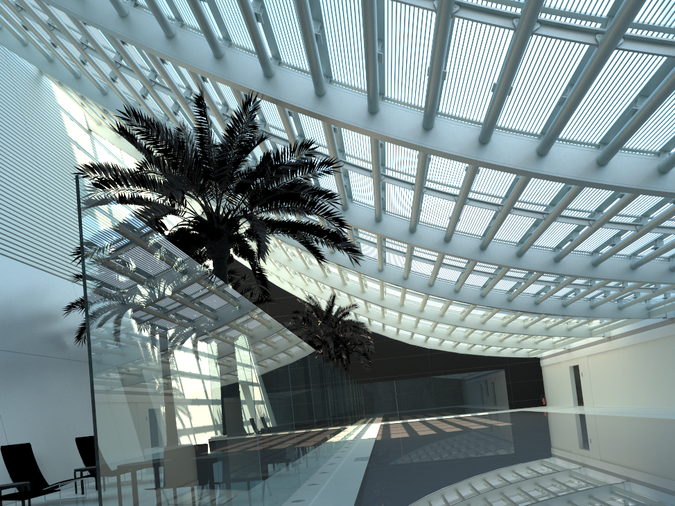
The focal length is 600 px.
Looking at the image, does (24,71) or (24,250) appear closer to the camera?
(24,250)

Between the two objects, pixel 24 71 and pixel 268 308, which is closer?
pixel 24 71

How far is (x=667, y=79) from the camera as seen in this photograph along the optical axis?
25.8ft

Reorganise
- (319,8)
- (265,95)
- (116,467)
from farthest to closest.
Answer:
(265,95)
(319,8)
(116,467)

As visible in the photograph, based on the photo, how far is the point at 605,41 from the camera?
7.39 m

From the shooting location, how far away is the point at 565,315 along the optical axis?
2160 cm

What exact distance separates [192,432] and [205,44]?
27.6 ft

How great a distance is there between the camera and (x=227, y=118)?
569 inches

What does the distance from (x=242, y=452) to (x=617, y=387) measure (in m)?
25.0

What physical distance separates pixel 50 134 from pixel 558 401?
99.3 ft

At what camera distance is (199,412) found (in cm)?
485

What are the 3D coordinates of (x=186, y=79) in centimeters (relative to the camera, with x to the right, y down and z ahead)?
(-333, -374, 1420)

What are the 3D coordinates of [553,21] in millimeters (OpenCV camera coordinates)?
(2475, -2600, 7576)

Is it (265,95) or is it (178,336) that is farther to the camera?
(265,95)

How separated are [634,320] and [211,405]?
2122cm

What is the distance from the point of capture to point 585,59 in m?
8.42

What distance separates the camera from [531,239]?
48.0 feet

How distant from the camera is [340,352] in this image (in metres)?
37.3

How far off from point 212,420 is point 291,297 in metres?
36.7

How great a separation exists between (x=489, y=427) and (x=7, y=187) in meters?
17.2

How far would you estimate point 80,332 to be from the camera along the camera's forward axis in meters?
16.2

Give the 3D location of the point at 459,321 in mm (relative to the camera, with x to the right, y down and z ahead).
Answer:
(5642, 3146, 27822)

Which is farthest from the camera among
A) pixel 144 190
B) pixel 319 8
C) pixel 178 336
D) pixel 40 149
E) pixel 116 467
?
pixel 40 149
